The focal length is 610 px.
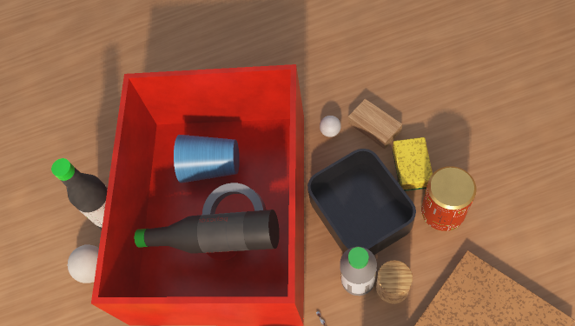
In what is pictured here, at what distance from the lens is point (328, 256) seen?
3.457 feet

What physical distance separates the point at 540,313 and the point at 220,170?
568 mm

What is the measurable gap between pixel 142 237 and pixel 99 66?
474 mm

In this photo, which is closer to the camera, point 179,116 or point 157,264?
point 157,264

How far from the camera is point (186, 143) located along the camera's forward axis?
107.7 cm

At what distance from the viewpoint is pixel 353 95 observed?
3.891ft

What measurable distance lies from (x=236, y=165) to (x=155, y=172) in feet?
0.550

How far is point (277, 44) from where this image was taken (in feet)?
4.118

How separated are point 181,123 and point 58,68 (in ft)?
1.053

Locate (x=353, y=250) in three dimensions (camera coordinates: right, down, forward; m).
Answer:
(0.099, 0.132, 0.920)

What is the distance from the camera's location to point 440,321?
0.970 metres

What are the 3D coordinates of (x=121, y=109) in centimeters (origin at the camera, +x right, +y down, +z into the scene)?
(-28.1, -9.0, 102.2)

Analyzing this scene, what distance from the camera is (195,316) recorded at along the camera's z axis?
95.6 centimetres

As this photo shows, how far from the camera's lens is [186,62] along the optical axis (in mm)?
1260

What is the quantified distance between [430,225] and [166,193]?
0.479m

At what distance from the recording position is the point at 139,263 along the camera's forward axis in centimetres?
107.0

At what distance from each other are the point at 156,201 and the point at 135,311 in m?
0.254

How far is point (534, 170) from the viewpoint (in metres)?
1.084

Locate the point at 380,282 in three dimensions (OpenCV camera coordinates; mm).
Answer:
(143, 186, 954)
